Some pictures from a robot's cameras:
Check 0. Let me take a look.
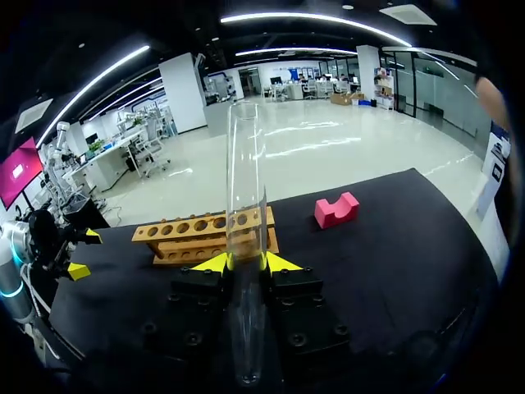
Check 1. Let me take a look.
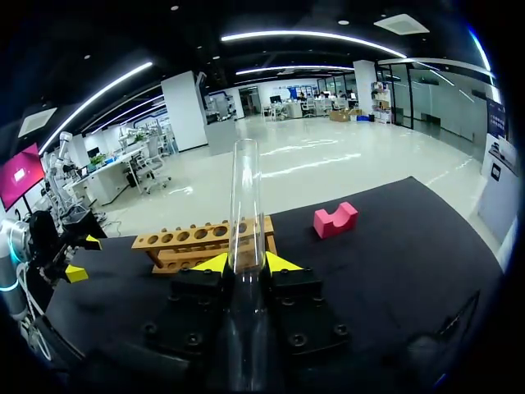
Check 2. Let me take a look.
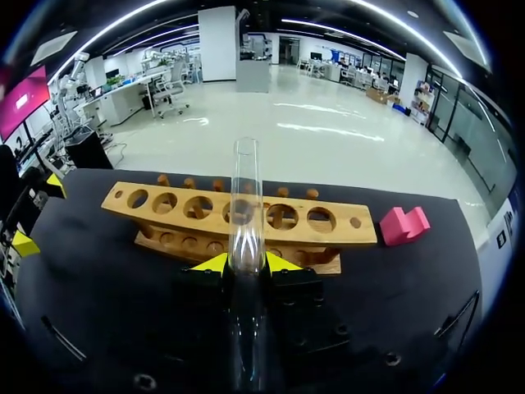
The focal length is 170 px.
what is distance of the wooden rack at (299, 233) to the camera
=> roughly 108 mm
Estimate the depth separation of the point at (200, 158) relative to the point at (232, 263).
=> roughly 1551 mm
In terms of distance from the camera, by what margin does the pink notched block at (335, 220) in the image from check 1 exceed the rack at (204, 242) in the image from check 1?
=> roughly 70 mm
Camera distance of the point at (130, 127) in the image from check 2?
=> roughly 2320 mm
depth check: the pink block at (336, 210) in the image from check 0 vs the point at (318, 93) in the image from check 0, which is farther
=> the point at (318, 93) in the image from check 0
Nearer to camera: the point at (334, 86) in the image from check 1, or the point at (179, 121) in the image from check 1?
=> the point at (179, 121) in the image from check 1
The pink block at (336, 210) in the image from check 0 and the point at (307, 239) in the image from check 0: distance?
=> roughly 81 mm
